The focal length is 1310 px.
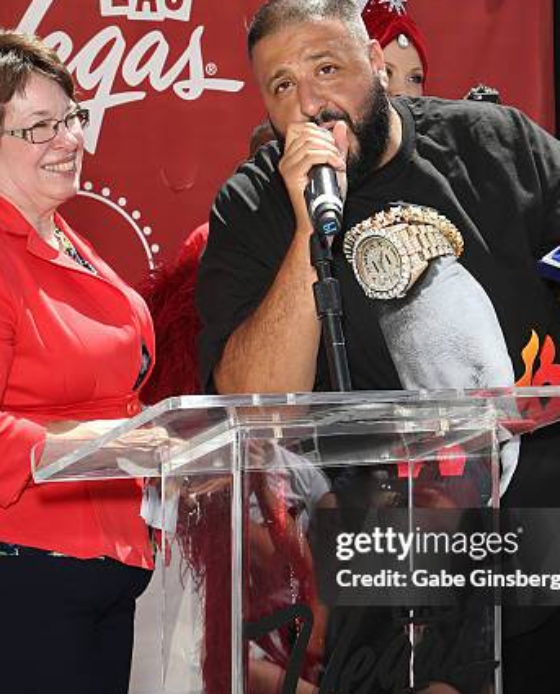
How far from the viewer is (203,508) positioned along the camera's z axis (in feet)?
4.17

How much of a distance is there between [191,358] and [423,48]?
1319 mm

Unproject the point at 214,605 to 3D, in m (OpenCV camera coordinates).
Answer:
(-0.06, 0.25, 1.25)

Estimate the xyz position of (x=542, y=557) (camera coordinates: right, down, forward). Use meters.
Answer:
(0.37, 0.29, 1.82)

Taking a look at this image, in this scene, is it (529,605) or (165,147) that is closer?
(529,605)

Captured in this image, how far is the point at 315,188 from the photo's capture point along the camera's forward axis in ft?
5.10

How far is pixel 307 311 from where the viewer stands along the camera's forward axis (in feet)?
5.65

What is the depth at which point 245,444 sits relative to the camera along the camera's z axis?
1.22 m

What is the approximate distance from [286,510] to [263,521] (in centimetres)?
3

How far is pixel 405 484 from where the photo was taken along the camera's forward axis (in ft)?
4.26

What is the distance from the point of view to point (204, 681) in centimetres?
125

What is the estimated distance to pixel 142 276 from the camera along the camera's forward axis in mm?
3776

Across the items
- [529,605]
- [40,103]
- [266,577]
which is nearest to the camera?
[266,577]

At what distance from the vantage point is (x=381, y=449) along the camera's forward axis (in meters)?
1.30

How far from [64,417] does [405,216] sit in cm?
59

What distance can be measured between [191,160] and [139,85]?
26cm

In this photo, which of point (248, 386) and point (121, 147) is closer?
point (248, 386)

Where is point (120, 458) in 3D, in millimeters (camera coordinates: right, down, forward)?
(-167, 116, 1369)

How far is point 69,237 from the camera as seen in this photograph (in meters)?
2.16

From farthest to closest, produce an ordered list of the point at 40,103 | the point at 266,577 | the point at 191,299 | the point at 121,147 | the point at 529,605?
1. the point at 121,147
2. the point at 191,299
3. the point at 40,103
4. the point at 529,605
5. the point at 266,577

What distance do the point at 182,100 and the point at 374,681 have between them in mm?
2888

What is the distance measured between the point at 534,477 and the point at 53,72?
98cm

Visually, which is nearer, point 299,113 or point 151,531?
point 299,113
